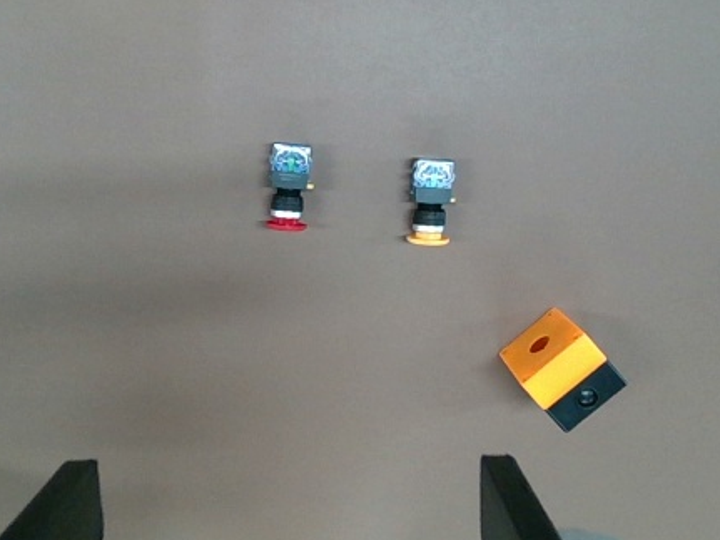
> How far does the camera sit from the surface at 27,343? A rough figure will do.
Depth: 61 cm.
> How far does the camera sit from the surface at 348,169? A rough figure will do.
Depth: 59 cm.
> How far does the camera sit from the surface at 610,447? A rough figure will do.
Depth: 68 cm.
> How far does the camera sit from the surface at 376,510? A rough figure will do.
Depth: 68 cm.
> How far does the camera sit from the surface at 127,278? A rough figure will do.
Depth: 60 cm.
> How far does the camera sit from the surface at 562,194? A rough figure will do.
Depth: 61 cm.
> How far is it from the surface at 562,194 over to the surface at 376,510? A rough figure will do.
I get 37 cm.
